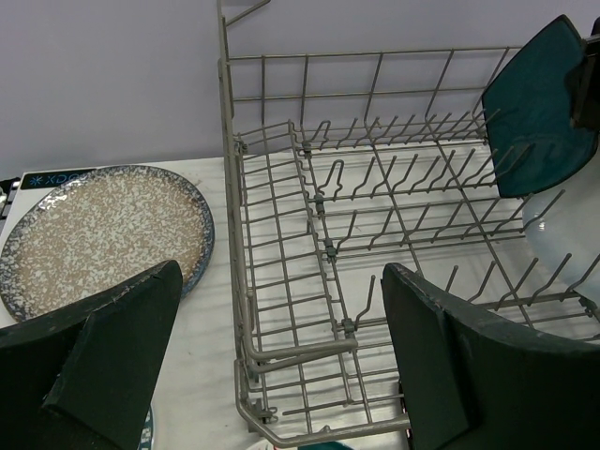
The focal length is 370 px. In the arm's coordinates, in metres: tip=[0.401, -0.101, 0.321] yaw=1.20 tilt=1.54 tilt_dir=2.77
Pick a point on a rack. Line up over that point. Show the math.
Rack: pixel (340, 196)
Where the gripper would land: (271, 414)
Gap right in the picture ≈ 0.089 m
Gap up in the picture ≈ 0.294 m
Picture right, in the arm's axes = (cos(yaw), sin(yaw)) = (cos(1.20), sin(1.20)) = (0.362, 0.932)
Picture up, in the arm's axes = (-sin(yaw), cos(yaw)) = (-0.932, 0.362)
Move = gap right * picture right + gap up * picture up = 0.089 * (0.362, 0.932) + 0.294 * (-0.932, 0.362) = (-0.242, 0.189) m
Target = tip + move = (0.401, -0.101) + (-0.242, 0.189) = (0.159, 0.088) m
Distance to move = sqrt((-0.242)^2 + 0.189^2) = 0.307 m
Lined up to begin with (within 0.02 m)? 0.307 >= 0.02, so no
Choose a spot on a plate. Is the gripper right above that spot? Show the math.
Plate: pixel (122, 219)
Where the gripper would land: (271, 414)
Gap right in the picture ≈ -0.224 m
Gap up in the picture ≈ 0.248 m
Picture right, in the arm's axes = (cos(yaw), sin(yaw)) = (cos(1.20), sin(1.20)) = (0.362, 0.932)
Picture up, in the arm's axes = (-sin(yaw), cos(yaw)) = (-0.932, 0.362)
Move = gap right * picture right + gap up * picture up = -0.224 * (0.362, 0.932) + 0.248 * (-0.932, 0.362) = (-0.312, -0.119) m
Target = tip + move = (0.401, -0.101) + (-0.312, -0.119) = (0.089, -0.220) m
Distance to move = sqrt((-0.312)^2 + (-0.119)^2) = 0.334 m
Lined up (within 0.02 m)? 0.334 >= 0.02, so no
